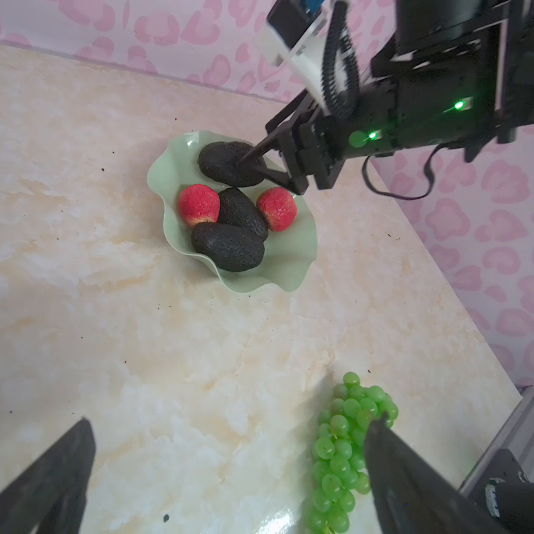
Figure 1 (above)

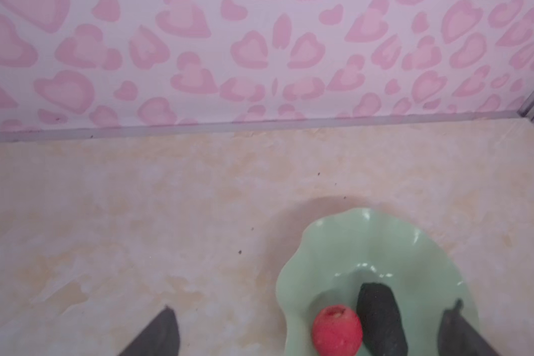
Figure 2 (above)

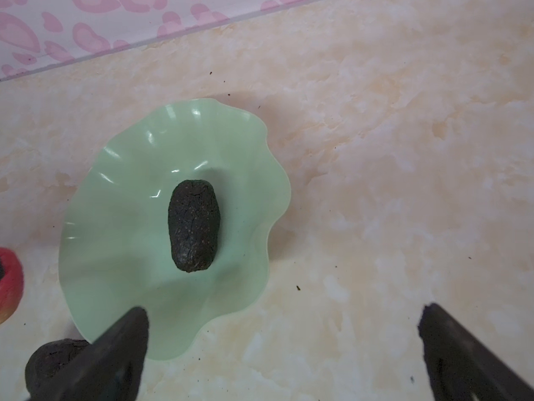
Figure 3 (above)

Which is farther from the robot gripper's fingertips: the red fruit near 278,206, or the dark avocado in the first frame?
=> red fruit
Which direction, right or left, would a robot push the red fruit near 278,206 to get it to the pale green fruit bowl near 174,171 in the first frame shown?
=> left
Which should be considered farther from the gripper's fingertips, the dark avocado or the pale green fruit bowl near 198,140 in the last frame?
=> pale green fruit bowl
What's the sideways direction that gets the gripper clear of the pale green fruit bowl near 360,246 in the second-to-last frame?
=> left
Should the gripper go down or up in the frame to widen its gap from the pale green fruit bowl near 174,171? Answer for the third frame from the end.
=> down
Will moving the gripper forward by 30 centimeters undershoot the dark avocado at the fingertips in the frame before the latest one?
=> no
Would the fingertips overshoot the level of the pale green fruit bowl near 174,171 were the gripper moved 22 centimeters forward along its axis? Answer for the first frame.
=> no
